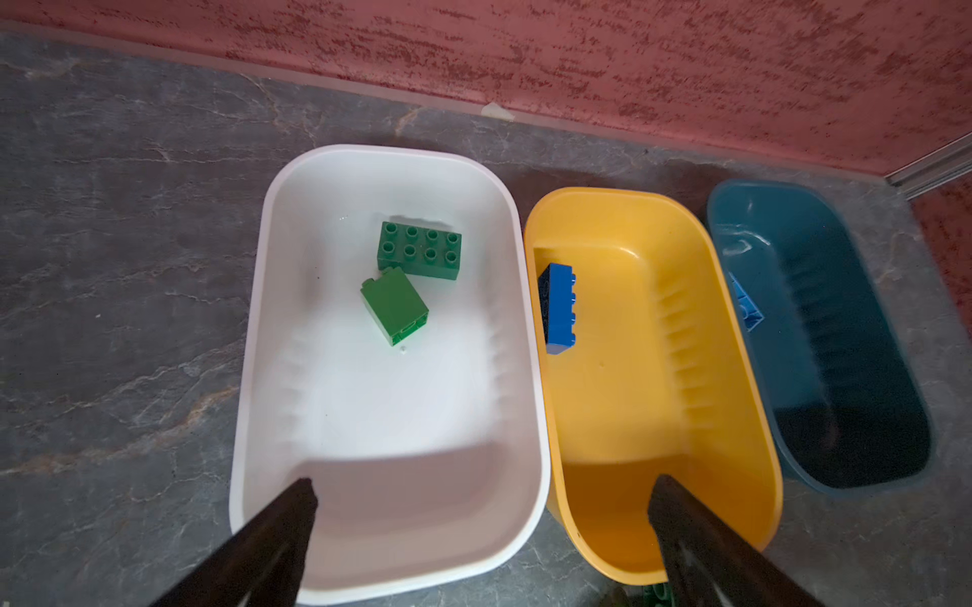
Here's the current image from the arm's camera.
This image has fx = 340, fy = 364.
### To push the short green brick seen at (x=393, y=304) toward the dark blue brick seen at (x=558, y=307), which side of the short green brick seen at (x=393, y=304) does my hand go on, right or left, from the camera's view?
Left

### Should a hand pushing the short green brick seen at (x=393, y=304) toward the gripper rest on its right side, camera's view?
No

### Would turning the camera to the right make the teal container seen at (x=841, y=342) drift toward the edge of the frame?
No

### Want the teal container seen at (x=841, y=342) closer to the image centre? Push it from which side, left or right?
Right

